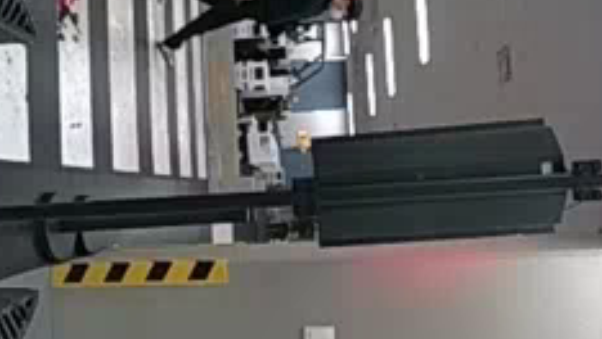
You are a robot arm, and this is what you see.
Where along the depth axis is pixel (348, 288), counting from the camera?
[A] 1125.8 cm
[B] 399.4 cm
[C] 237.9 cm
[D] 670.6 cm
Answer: [C]
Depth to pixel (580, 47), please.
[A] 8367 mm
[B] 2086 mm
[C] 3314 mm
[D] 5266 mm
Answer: [C]
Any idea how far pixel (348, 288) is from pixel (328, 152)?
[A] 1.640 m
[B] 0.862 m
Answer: [B]
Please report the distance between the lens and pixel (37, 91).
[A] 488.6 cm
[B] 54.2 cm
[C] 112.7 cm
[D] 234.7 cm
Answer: [D]
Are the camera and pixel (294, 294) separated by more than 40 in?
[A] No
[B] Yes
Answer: [B]
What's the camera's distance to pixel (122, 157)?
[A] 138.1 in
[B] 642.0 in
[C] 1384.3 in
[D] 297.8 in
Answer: [A]
